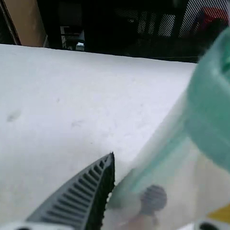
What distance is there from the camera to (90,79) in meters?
0.403

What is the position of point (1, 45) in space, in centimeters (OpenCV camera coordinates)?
(-22.7, -14.0, 45.1)

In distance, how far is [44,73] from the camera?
40.3 cm

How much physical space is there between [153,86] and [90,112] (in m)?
0.140

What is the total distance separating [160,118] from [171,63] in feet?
0.598

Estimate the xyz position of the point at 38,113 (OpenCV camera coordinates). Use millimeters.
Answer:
(-114, -2, 330)

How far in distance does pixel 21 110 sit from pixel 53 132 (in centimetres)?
6.6

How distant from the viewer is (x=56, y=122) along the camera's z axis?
1.052 feet

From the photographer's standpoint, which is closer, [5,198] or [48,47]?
[5,198]

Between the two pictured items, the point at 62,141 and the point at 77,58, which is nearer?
the point at 62,141

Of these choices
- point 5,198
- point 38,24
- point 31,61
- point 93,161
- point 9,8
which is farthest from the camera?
point 38,24

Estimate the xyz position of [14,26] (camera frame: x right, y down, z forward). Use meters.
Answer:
(-0.412, -0.362, 0.916)

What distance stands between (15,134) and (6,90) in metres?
0.098

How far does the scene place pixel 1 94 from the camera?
35.2 cm

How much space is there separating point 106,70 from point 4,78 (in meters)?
0.180

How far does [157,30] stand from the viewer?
58.1 cm

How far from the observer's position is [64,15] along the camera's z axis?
1.429m

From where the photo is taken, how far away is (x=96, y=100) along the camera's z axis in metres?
0.365

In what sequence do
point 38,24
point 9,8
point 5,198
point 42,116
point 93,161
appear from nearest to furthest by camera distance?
point 5,198 → point 93,161 → point 42,116 → point 9,8 → point 38,24

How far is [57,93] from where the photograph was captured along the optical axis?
367 mm

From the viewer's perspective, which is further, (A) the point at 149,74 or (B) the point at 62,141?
(A) the point at 149,74

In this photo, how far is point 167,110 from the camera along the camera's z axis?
1.199ft

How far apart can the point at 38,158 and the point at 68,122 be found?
0.069m
